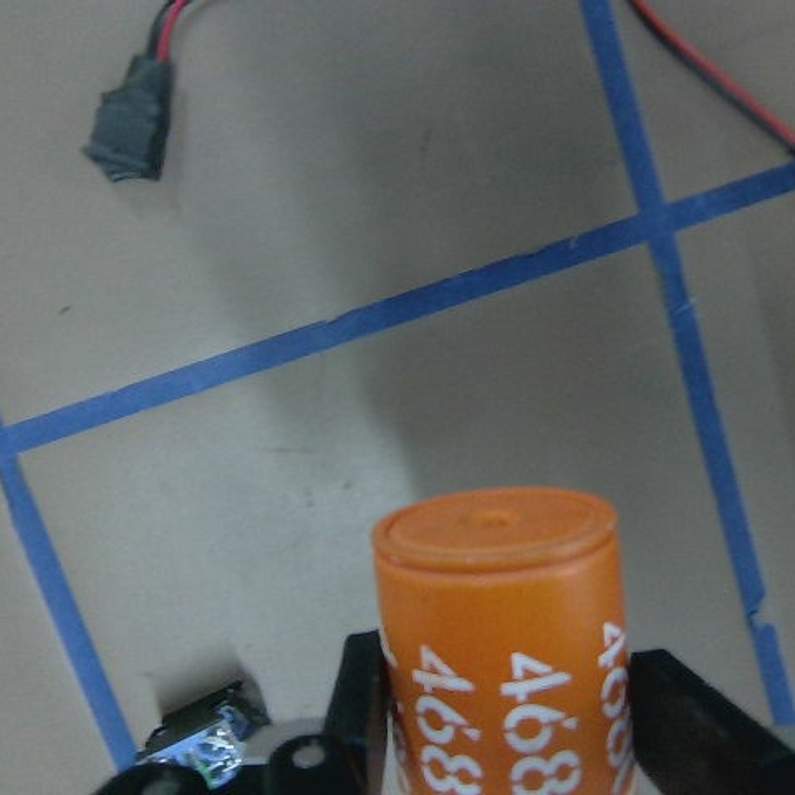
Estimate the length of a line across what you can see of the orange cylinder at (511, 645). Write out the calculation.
Real span ≈ 4.2 cm
Edges: (384, 654), (625, 637)
Apparent span = √((625 - 384)² + (654 - 637)²) = 242 px
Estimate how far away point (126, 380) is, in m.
0.273
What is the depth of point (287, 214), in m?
0.269
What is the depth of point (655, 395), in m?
0.283
